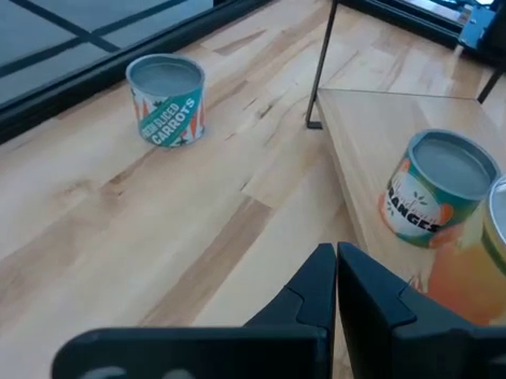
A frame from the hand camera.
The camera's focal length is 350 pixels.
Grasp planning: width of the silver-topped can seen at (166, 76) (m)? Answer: 0.057 m
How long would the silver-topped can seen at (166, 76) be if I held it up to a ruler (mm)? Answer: 83 mm
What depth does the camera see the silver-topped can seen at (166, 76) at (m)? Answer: 0.309 m
